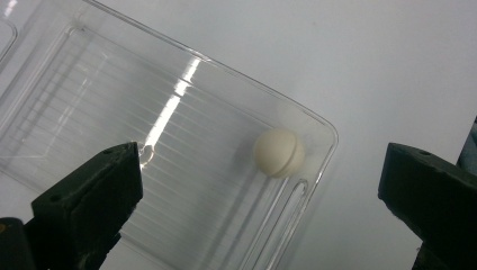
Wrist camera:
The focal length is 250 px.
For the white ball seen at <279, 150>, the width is 3.8 centimetres.
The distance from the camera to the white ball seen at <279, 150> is 17.9 centimetres.
